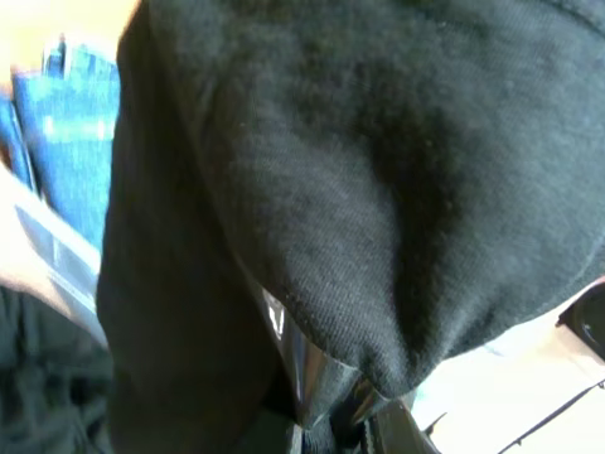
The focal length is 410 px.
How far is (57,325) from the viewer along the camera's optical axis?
1.119 ft

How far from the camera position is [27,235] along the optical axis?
1.220 feet

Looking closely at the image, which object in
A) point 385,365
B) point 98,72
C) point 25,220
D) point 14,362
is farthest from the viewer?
point 98,72

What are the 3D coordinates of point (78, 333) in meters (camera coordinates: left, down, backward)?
(0.181, 0.087, -0.346)

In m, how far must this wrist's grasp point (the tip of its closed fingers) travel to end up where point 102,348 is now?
0.316

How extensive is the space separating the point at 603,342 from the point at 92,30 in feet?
2.004

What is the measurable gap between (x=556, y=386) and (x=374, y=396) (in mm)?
370

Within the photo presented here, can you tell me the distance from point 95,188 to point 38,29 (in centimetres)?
20.9

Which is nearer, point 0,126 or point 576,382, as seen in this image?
point 576,382

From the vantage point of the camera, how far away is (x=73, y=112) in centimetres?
37.8

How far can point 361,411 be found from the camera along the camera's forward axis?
7.3 cm

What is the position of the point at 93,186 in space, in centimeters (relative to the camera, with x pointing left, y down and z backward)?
(18.4, -3.6, -37.7)

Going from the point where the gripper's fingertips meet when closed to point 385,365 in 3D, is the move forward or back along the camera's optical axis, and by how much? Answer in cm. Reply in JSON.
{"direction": "back", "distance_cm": 2.4}

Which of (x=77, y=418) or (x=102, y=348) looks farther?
(x=102, y=348)

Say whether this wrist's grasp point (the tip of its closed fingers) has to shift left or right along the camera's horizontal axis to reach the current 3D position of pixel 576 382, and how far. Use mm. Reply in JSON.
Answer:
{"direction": "right", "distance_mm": 234}

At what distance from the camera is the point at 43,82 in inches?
14.47

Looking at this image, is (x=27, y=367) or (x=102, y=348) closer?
(x=27, y=367)

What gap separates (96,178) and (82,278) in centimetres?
8.9

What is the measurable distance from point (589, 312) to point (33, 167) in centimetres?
47.5

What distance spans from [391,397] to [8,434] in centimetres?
35.3

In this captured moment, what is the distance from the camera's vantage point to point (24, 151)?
0.363m

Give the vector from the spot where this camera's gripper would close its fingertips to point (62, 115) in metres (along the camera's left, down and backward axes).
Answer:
(0.215, -0.131, -0.277)

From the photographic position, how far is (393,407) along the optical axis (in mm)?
65

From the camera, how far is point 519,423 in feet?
1.214

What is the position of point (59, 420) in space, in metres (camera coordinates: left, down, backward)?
(0.184, 0.147, -0.323)

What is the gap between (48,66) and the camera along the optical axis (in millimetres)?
392

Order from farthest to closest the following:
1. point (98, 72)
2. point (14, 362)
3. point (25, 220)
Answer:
point (98, 72) > point (25, 220) > point (14, 362)
